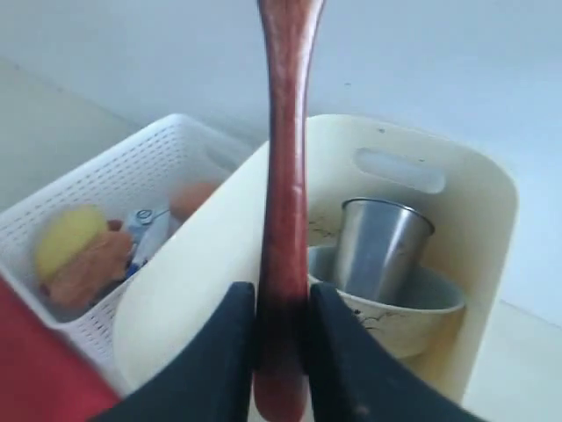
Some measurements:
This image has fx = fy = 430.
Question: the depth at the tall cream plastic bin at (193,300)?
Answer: Around 296 mm

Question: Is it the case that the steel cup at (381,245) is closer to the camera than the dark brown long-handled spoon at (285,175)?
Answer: No

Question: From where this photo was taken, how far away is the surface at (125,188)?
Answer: Around 451 mm

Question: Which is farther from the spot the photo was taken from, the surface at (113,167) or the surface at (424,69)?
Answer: The surface at (113,167)

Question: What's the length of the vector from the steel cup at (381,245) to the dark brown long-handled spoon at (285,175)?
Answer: Around 238 mm

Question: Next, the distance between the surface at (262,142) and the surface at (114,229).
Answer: Around 170 mm

